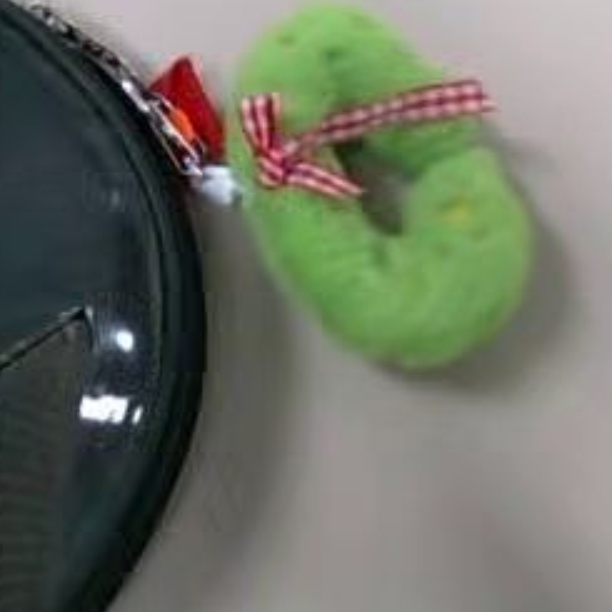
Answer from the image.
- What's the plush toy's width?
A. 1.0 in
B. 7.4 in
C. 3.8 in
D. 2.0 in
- D
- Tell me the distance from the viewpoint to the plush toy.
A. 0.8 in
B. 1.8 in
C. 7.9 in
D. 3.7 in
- C
